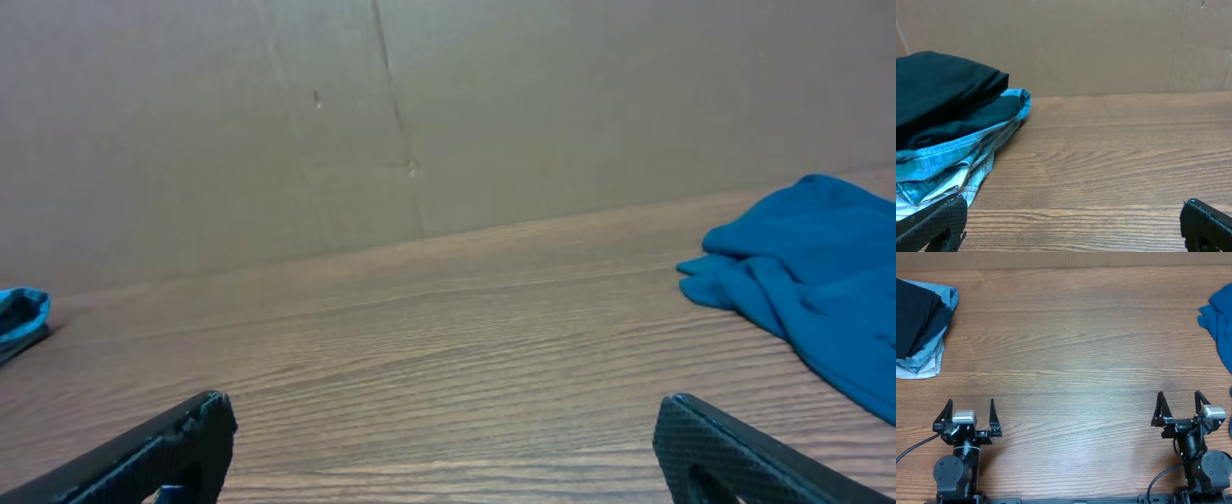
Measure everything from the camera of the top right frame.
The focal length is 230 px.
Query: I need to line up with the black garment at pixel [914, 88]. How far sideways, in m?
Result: My estimate is 0.214 m to the left.
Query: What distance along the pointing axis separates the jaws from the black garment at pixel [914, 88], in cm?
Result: Approximately 21.9 cm.
